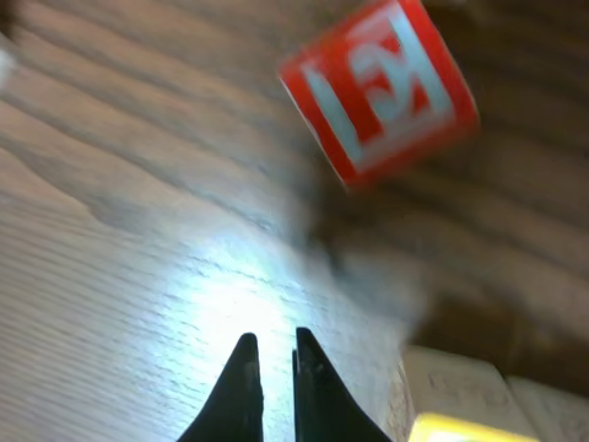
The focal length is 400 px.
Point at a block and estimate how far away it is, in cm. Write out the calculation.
Pixel: (374, 81)
Edges: (313, 131), (448, 52)
Apparent span = sqrt((448 - 313)^2 + (131 - 52)^2) = 156 px
True span ≈ 3.0 cm
Distance from the camera = focal length * true span / apparent span = 400 * 3.0 / 156 = 7.7 cm
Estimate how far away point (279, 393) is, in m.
0.136
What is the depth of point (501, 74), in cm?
10.2
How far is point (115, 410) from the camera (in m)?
0.151
